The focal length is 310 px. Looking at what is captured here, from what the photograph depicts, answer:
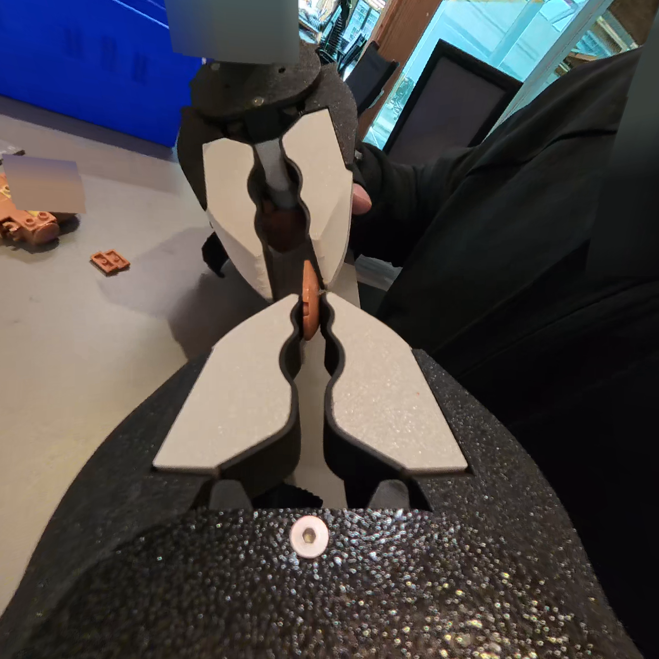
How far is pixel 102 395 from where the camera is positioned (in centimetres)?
15.3

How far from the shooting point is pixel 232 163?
153mm

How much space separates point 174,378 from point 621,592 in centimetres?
22.4

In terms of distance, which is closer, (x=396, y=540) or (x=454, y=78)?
(x=396, y=540)

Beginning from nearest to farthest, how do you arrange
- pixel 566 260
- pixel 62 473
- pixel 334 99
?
pixel 62 473, pixel 334 99, pixel 566 260

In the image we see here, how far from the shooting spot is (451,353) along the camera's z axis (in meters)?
0.250

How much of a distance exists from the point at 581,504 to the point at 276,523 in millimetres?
197

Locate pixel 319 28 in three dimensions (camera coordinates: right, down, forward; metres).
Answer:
(-0.149, -3.789, 3.839)

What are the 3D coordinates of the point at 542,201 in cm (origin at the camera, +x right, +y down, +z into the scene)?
(15.5, -9.4, 23.6)

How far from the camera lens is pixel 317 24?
3896 mm

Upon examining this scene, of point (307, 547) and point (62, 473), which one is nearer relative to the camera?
point (307, 547)

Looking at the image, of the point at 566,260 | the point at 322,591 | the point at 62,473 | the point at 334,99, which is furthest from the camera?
the point at 566,260

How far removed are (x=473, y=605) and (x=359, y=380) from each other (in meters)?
0.048

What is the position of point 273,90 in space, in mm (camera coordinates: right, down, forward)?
(-30, -124, 158)

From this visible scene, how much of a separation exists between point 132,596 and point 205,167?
16.7 centimetres

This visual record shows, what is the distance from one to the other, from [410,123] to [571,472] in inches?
37.00

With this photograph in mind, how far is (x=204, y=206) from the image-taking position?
148 millimetres

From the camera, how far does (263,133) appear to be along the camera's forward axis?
169 millimetres

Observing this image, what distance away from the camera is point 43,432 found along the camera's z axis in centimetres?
13.2

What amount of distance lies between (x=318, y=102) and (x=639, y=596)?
0.280 m

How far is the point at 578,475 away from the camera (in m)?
0.178

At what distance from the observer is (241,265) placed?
0.466 feet

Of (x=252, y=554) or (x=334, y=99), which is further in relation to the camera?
(x=334, y=99)
